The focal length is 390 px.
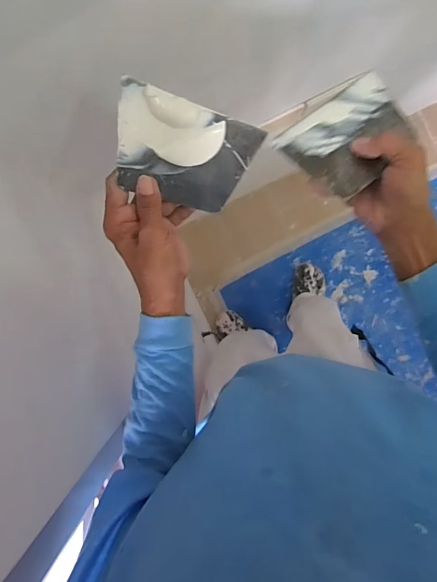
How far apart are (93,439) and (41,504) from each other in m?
0.075

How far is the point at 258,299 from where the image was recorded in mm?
1520

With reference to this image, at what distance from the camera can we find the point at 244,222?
1462 millimetres

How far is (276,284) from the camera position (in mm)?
1507

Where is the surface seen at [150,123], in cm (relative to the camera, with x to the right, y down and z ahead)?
(-6.2, -15.3, 35.3)

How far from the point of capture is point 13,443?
1.046 ft

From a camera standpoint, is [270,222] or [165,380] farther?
[270,222]

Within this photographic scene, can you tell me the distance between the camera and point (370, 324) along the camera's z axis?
1.484 m

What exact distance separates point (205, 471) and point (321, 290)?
120.4cm

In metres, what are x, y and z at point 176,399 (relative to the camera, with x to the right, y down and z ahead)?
(-0.046, 0.118, 0.424)

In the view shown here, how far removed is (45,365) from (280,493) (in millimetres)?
242

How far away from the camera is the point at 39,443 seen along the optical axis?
341mm

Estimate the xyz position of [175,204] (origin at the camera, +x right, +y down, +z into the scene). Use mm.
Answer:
(-46, -93, 414)

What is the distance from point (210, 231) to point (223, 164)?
1.072m

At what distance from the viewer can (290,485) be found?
273mm

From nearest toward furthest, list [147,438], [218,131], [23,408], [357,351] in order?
[23,408] < [218,131] < [147,438] < [357,351]

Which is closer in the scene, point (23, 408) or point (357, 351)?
point (23, 408)

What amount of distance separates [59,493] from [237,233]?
1213 millimetres

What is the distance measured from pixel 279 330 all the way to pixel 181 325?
1130mm

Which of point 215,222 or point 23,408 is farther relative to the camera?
point 215,222

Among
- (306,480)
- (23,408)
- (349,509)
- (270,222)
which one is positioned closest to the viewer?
(349,509)

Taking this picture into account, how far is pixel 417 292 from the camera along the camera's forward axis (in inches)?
16.11

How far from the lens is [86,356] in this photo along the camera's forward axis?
430 millimetres
